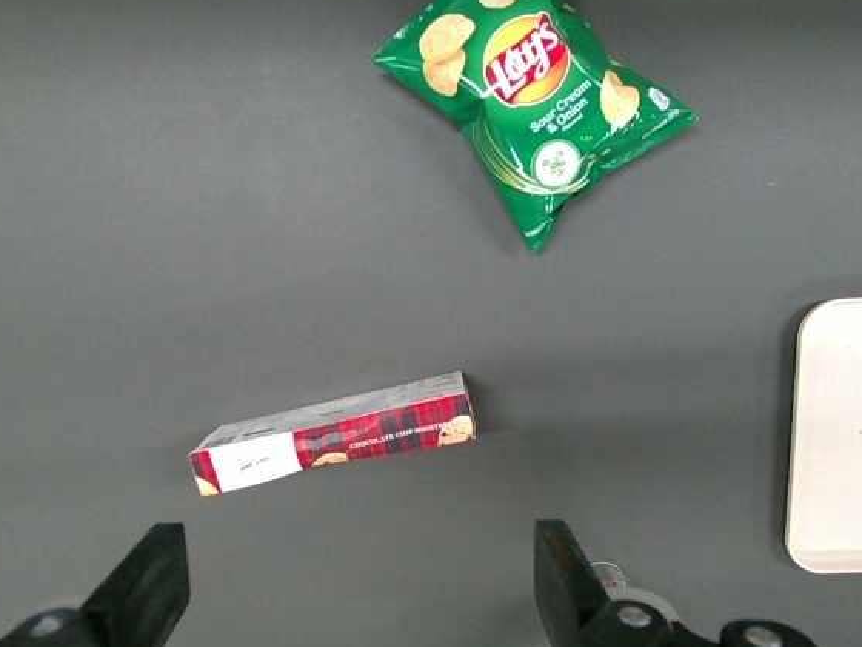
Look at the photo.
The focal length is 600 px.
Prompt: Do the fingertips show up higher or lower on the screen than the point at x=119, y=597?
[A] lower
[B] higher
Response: [B]

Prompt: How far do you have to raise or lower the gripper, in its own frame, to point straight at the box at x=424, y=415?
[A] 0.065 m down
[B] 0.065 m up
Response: [A]

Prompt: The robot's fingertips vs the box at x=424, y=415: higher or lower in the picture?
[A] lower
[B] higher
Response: [A]

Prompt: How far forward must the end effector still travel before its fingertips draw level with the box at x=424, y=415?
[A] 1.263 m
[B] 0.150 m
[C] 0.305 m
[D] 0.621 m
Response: [C]

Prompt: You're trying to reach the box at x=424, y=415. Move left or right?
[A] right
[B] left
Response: [A]

